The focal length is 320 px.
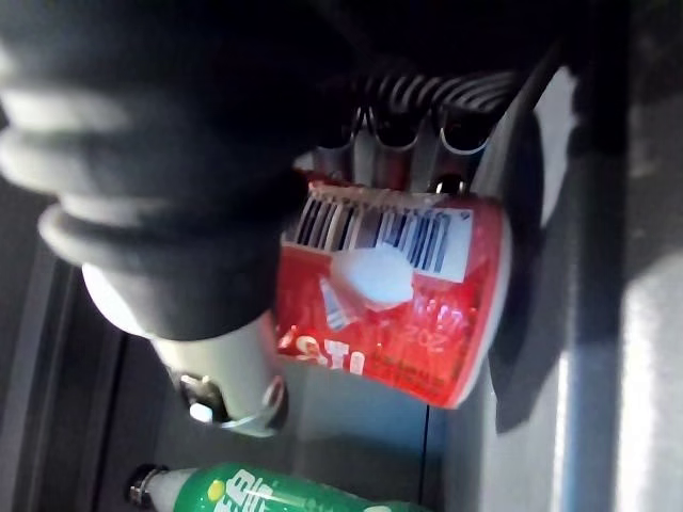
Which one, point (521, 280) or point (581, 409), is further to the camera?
point (521, 280)

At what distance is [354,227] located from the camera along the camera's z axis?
0.293 feet

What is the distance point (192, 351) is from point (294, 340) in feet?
0.098

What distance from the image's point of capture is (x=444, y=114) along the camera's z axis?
3.49 inches

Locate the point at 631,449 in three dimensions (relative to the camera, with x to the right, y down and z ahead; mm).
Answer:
(53, 32, 56)

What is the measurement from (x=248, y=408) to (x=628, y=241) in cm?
9.0

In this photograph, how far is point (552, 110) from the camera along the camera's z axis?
3.41 inches

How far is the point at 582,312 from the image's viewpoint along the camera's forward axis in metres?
0.071

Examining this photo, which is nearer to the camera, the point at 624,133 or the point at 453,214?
the point at 624,133

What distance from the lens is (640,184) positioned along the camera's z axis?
56 millimetres

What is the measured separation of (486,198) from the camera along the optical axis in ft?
0.279

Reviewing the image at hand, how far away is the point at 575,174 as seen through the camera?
0.074 m

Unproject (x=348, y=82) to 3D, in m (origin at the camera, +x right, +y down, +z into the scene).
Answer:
(0.004, -0.042, 0.073)

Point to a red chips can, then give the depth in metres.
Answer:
[396, 310], 0.086 metres

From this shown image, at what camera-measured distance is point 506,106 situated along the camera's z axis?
85 mm

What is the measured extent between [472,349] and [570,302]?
0.96 inches

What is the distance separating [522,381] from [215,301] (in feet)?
0.310
